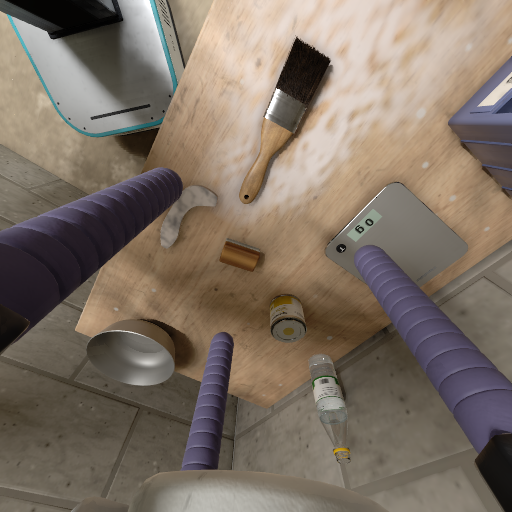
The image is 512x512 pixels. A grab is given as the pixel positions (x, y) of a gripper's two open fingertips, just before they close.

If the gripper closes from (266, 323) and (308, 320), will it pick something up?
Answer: Yes

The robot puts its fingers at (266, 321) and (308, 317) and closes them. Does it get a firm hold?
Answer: Yes

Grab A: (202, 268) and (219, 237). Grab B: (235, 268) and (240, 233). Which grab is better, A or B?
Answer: B

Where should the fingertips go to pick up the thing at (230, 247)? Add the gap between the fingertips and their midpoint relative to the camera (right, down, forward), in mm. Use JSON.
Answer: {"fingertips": [[218, 256], [262, 248]], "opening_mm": 89, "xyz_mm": [-31, -7, 441]}

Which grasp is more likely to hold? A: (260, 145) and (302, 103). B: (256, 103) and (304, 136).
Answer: B

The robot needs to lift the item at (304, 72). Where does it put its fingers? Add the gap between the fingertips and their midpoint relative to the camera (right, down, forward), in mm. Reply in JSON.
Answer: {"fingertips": [[253, 126], [292, 147]], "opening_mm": 67, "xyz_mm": [26, -181, 343]}

